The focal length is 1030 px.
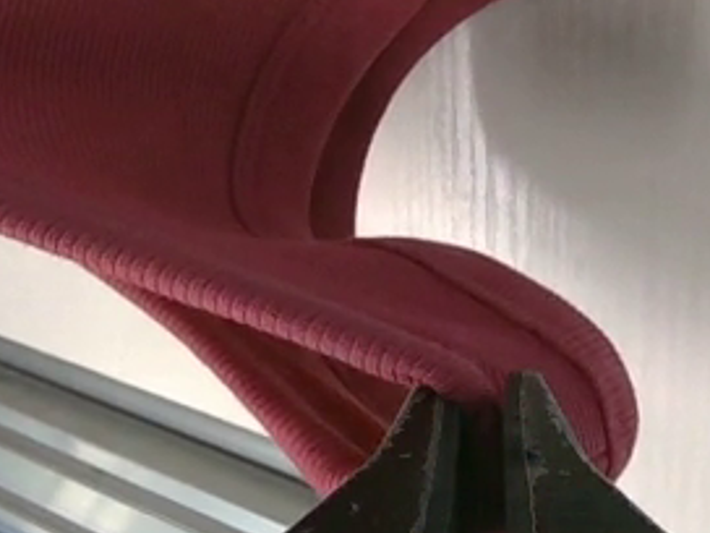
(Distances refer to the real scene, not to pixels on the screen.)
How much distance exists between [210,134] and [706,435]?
0.14m

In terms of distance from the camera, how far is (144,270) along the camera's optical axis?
0.14m

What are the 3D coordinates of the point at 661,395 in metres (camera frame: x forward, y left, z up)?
(0.241, -0.074, -0.031)

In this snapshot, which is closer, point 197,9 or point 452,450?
point 452,450

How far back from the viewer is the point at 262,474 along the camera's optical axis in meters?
0.35

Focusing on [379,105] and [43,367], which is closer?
[379,105]

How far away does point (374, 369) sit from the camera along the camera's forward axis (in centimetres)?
13.5

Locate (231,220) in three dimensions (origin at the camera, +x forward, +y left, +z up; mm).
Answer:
(187, 21, 8)

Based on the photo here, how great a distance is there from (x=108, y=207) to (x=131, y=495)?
9.82 inches

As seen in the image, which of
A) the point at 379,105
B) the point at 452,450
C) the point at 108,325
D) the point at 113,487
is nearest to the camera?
the point at 452,450

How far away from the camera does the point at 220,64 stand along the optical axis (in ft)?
0.62

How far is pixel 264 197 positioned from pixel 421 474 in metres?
0.10

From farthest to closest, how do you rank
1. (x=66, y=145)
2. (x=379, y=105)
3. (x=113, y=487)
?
(x=113, y=487), (x=379, y=105), (x=66, y=145)

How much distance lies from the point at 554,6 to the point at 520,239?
0.06m

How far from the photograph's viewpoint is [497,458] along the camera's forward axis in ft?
0.34

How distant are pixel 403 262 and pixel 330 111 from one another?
0.145ft

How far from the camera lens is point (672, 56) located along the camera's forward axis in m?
0.21

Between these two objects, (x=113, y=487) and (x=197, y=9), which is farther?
(x=113, y=487)

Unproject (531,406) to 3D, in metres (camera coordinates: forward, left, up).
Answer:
(0.122, -0.021, -0.017)

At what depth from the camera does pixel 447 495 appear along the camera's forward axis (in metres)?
0.10

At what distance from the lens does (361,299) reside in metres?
0.15

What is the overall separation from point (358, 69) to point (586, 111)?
0.207 feet

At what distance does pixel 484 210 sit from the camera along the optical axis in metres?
0.26
